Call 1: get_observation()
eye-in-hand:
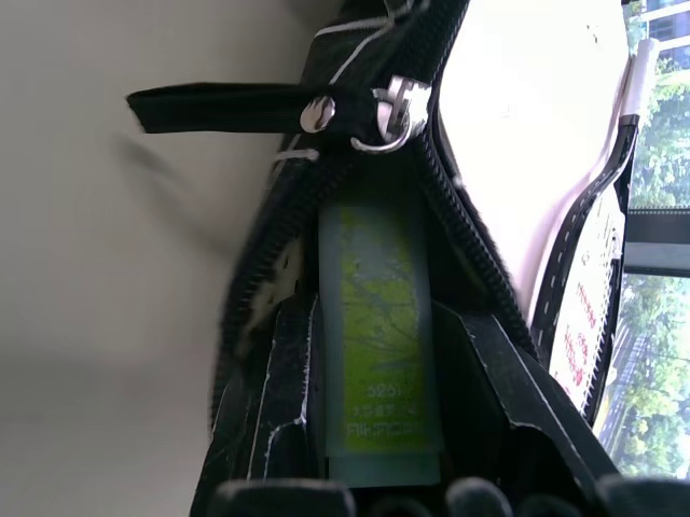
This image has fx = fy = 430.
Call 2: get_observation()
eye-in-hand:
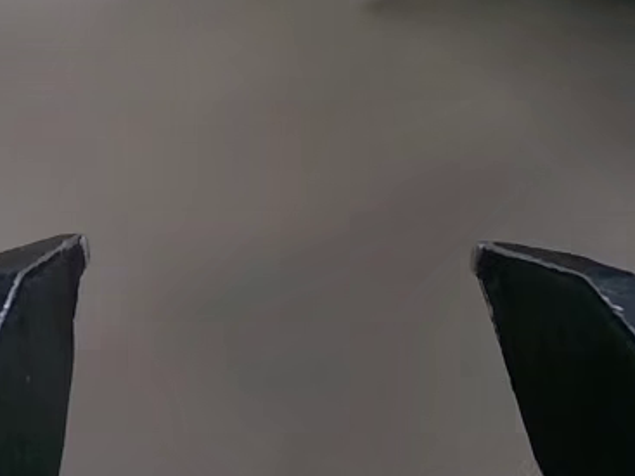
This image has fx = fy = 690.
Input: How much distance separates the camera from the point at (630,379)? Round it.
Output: 7 cm
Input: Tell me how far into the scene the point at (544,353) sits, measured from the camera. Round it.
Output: 9 cm
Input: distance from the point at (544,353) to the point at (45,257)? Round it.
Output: 6 cm
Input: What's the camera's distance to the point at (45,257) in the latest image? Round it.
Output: 8 cm
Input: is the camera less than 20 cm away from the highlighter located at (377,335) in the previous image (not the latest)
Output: yes
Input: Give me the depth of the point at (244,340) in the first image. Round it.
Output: 7 cm
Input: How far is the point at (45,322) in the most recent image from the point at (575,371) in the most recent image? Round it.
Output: 6 cm
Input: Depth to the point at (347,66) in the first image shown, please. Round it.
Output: 7 cm
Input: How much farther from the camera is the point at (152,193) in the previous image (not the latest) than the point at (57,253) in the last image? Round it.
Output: 5 cm
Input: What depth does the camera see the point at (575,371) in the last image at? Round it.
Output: 8 cm
